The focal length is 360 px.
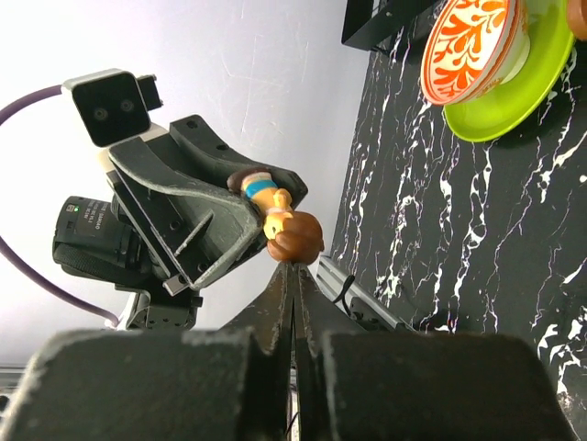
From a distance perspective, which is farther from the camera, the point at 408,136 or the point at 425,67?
the point at 408,136

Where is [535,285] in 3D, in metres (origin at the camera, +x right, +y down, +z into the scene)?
(0.194, 0.050, 0.290)

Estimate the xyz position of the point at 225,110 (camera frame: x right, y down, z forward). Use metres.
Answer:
(-0.138, -0.218, 0.688)

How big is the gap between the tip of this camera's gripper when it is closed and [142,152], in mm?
127

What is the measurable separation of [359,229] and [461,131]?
0.924 ft

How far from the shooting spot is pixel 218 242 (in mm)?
191

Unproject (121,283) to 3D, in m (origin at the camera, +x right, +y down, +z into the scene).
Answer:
(-0.145, 0.049, 0.295)

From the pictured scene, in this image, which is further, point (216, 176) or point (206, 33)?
point (206, 33)

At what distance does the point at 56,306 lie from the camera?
0.701 m

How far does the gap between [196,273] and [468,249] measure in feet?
0.934

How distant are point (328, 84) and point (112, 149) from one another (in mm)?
587

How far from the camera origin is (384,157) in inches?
22.59

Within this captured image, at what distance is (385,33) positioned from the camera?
565 millimetres

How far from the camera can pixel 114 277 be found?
0.945 ft

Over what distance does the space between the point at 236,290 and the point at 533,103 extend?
2.010 feet

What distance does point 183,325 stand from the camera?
0.334 meters

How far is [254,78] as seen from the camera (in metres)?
0.690

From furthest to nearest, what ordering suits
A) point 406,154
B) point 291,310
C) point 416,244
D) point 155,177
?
point 406,154 → point 416,244 → point 155,177 → point 291,310

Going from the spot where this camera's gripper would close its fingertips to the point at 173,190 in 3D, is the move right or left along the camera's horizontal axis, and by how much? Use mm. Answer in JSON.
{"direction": "left", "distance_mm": 62}

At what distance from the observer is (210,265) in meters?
0.209

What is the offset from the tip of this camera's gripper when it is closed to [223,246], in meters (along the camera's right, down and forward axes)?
(-0.037, -0.008, 0.040)

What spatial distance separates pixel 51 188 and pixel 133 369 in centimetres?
76.4

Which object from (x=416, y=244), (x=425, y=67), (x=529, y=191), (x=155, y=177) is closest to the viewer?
(x=155, y=177)

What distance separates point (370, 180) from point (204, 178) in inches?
16.98

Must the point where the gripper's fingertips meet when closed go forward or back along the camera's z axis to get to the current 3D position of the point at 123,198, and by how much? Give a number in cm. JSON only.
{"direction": "forward", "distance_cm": 7.4}

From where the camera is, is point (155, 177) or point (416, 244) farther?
point (416, 244)

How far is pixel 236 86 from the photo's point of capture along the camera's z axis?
685mm
